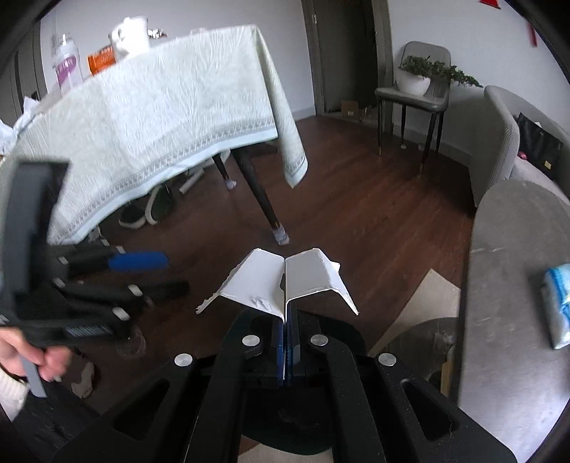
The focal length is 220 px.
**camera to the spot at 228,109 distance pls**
Depth: 38.9 cm.

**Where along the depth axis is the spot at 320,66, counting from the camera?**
About 164.1 cm from the camera.

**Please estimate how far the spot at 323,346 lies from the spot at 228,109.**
Somewhere around 46.2 cm.

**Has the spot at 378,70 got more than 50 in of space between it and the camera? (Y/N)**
Y

